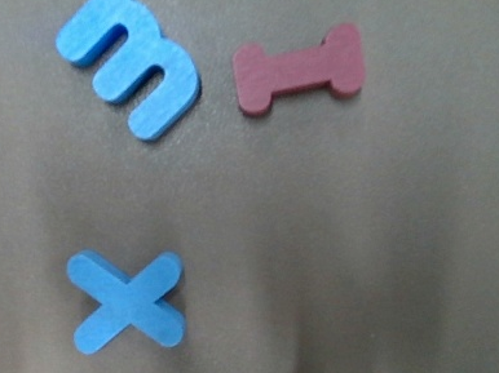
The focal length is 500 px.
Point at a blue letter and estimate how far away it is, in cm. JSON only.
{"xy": [110, 14], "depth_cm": 12.8}
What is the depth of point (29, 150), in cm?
14.2
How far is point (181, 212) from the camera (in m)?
0.141
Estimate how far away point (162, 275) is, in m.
0.139
